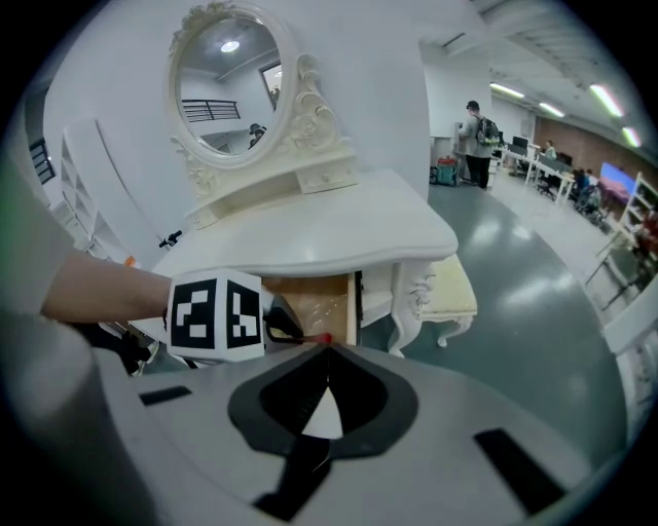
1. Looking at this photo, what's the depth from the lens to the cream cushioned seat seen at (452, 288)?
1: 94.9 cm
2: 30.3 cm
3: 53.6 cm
3
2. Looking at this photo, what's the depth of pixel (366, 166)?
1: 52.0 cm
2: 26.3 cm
1
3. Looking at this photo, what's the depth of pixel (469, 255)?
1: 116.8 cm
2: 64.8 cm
1
